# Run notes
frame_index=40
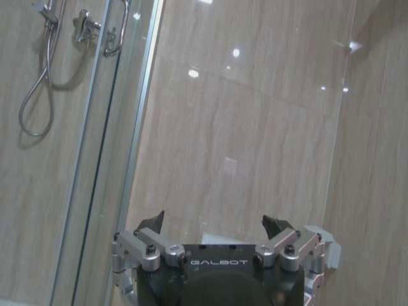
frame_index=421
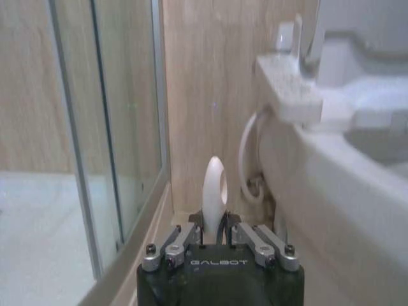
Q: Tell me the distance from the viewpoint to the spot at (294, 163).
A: 422 millimeters or so.
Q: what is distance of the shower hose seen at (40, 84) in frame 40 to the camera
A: 1008 millimeters.
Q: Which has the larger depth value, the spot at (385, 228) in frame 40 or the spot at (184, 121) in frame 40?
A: The spot at (184, 121) in frame 40 is more distant.
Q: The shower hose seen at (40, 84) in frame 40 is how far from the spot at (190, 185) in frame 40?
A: approx 827 millimeters
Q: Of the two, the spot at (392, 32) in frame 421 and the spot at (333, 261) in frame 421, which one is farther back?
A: The spot at (392, 32) in frame 421 is more distant.
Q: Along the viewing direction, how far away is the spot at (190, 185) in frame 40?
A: Depth: 1035 millimeters.
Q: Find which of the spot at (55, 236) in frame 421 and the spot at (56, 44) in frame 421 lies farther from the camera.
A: The spot at (55, 236) in frame 421, by depth.
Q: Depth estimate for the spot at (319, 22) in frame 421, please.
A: 412 millimeters from the camera.
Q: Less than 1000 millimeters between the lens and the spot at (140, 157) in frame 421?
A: yes
